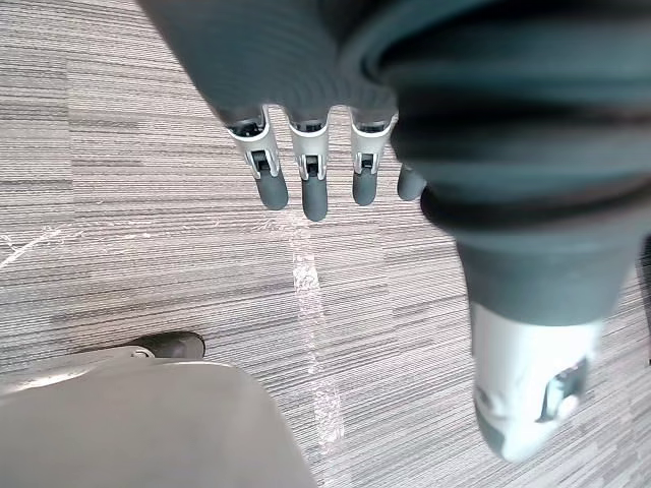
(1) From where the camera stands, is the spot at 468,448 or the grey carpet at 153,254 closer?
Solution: grey carpet at 153,254
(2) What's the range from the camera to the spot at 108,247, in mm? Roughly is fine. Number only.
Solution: 454
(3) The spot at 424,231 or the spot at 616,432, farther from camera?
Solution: spot at 616,432
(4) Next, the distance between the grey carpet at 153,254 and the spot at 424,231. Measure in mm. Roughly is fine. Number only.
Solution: 544
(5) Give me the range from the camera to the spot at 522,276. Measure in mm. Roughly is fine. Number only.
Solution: 52
